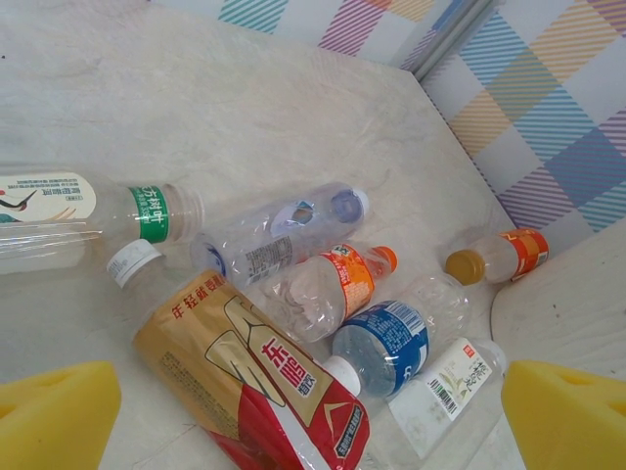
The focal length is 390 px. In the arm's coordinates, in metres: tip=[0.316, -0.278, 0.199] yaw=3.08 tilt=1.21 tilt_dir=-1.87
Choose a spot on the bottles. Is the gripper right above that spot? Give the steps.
Bottles: at (323, 295)
Spot straight below the gripper: below the image
Error right in the image ≈ 0.084 m
Error up in the image ≈ 0.110 m
Image right, in the arm's axes = (cos(yaw), sin(yaw)) = (cos(3.08), sin(3.08)) = (-0.998, 0.062)
Image up, in the arm's axes = (-sin(yaw), cos(yaw)) = (-0.062, -0.998)
Move = error right × image right + error up × image up = 0.084 × (-0.998, 0.062) + 0.110 × (-0.062, -0.998) = (-0.091, -0.105) m
Goal = tip + move = (0.316, -0.278) + (-0.091, -0.105) = (0.225, -0.383) m
Distance to move = √((-0.091)² + (-0.105)²) = 0.139 m
Lined up (within 0.02 m)? 0.139 ≥ 0.02, so no
